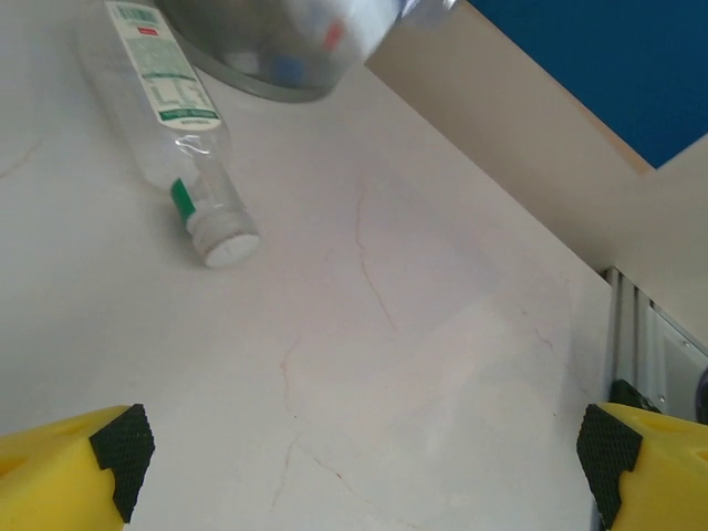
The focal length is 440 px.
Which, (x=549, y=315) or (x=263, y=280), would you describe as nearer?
(x=263, y=280)

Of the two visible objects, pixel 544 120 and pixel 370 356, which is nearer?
pixel 370 356

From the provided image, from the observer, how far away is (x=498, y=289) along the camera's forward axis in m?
0.45

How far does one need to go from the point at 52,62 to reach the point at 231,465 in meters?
0.33

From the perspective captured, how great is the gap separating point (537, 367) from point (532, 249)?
172 mm

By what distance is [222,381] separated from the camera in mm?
261

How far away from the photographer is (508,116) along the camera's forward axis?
574 mm

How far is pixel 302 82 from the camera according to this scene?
438 mm

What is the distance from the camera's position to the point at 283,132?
41.9 centimetres

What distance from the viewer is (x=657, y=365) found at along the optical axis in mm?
517

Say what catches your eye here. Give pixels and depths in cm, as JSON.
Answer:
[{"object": "green-white label", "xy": [166, 94], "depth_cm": 28.0}]

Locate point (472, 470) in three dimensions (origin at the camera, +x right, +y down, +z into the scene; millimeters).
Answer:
(85, 148, 311)

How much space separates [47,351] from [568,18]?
1.906ft

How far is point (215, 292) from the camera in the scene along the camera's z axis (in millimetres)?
291

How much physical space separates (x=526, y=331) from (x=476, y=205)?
0.17 meters

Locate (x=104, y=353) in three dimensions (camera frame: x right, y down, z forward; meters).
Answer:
(-0.138, 0.049, 0.238)

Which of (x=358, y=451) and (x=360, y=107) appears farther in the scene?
(x=360, y=107)

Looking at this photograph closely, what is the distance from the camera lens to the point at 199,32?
0.39m
